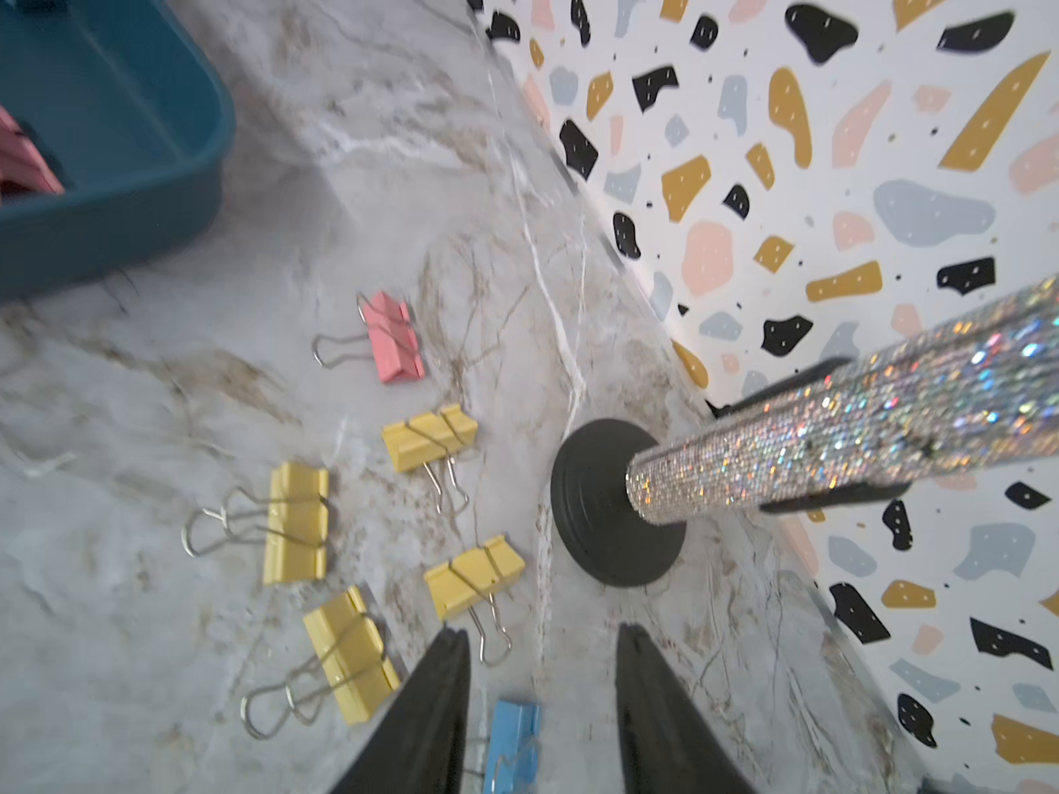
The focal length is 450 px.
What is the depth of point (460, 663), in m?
0.092
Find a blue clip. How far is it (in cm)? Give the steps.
Pixel: (515, 718)
Edge pixels: (489, 746), (538, 752)
Apparent size = sqrt((538 - 489)**2 + (752 - 746)**2) = 49 px
Physical size ~ 2.7 cm
Depth = focal length * physical size / apparent size = 450 * 2.7 / 49 = 24.8 cm
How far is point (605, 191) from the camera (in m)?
0.461
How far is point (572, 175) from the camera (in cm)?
48.0
